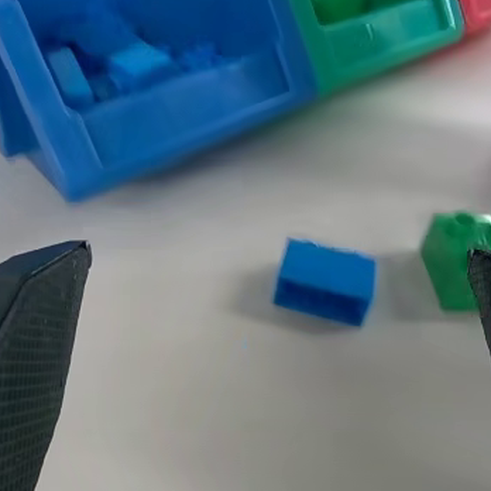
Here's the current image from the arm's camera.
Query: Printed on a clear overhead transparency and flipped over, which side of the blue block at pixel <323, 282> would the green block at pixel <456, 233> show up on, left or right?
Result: left
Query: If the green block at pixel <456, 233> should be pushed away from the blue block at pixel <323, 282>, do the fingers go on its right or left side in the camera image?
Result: left
